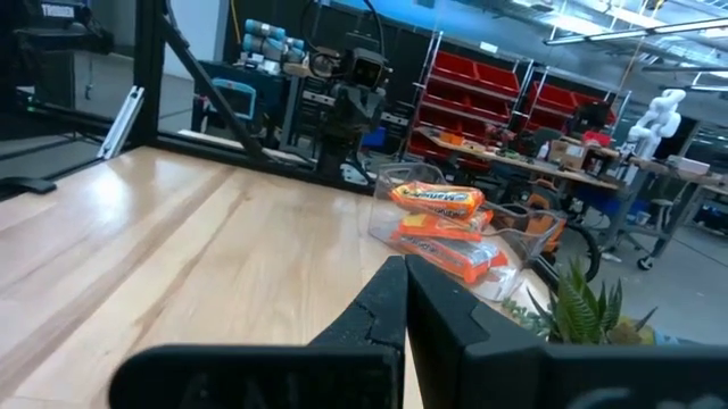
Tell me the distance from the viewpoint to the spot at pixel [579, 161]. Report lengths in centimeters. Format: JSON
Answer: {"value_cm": 345.4}
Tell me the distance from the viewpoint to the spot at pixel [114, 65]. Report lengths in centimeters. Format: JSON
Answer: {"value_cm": 493.5}
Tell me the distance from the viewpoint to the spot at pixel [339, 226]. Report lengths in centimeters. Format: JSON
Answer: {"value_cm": 57.8}
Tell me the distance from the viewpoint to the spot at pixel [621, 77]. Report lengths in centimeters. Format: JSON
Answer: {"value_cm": 479.0}
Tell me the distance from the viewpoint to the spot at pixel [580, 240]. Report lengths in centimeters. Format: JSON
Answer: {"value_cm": 351.8}
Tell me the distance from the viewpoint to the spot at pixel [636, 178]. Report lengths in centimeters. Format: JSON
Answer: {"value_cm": 321.2}
